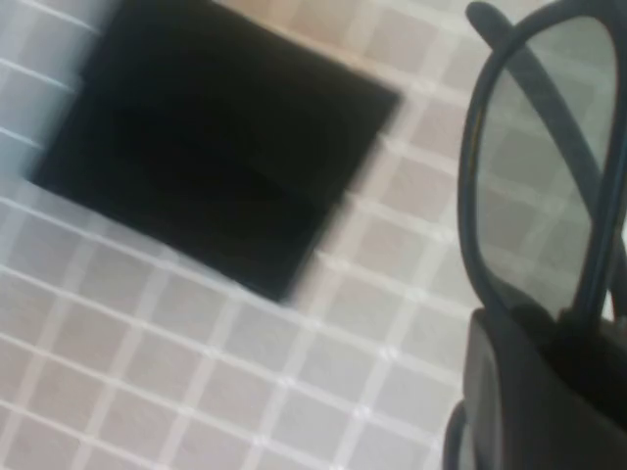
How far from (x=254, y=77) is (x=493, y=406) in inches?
10.43

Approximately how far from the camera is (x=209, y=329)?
13.89 inches

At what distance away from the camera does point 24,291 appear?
36.2 cm

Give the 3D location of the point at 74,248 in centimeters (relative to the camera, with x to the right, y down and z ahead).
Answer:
(-13.9, 0.4, 35.9)

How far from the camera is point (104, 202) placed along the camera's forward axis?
0.331 meters

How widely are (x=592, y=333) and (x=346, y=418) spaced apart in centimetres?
25.8

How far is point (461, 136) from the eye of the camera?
0.340 metres

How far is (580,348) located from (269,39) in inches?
10.00

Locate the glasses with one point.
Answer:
(534, 187)

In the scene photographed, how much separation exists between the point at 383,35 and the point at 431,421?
226 mm

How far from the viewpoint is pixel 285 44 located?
31.6 cm

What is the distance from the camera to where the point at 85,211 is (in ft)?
1.177

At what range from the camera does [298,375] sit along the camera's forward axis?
34.8cm

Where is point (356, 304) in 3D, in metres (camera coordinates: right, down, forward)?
(0.030, 0.037, 0.345)

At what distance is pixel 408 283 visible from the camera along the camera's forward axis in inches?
13.47

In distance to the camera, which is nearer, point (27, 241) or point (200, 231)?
point (200, 231)

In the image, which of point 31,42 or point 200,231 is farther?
point 31,42
